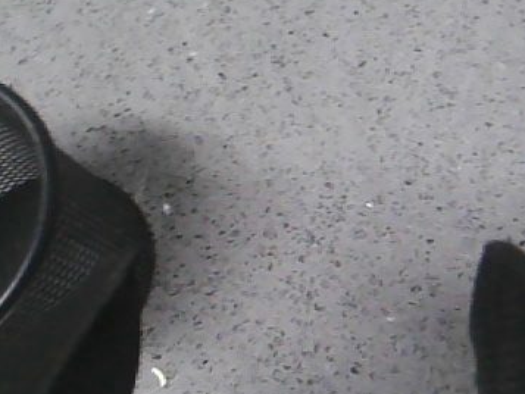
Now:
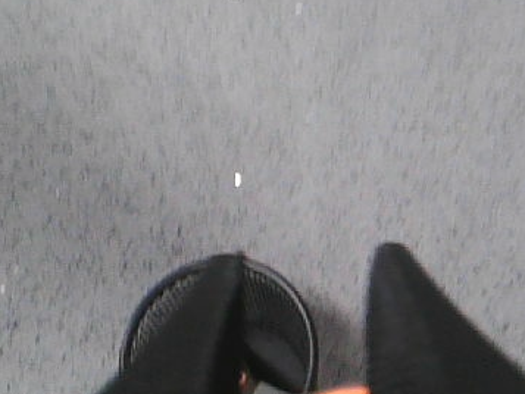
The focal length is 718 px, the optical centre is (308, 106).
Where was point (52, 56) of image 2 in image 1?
out of view
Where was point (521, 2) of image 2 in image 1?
out of view
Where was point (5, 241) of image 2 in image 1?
out of view
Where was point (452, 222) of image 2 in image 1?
out of view
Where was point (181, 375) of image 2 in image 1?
on the gripper
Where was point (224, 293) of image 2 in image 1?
on the gripper
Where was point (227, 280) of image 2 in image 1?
on the gripper
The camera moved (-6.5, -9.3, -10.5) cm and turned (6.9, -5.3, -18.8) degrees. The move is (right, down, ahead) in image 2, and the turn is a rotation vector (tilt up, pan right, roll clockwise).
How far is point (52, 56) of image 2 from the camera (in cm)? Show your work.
Match in image 1: out of view, so can't triangulate
Depth by eye ~ 53.0 cm
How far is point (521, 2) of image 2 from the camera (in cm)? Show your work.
Match in image 1: out of view, so can't triangulate
Depth by eye ~ 54.1 cm
